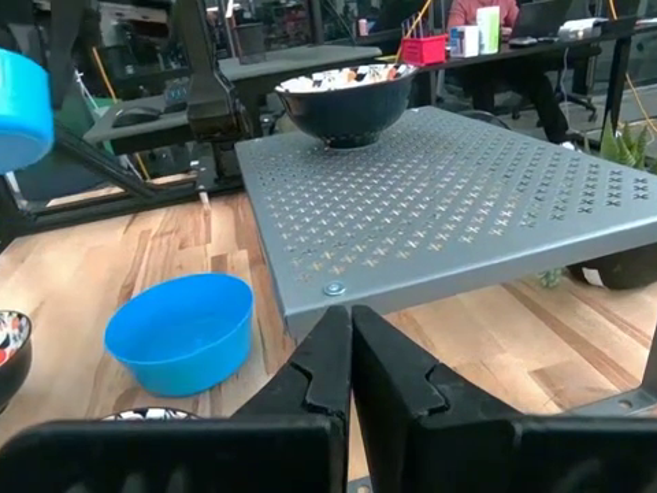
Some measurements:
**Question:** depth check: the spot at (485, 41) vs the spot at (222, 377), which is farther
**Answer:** the spot at (485, 41)

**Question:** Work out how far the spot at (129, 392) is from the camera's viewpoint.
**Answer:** 35.0 centimetres

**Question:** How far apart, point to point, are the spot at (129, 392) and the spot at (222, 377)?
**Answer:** 8.0 centimetres

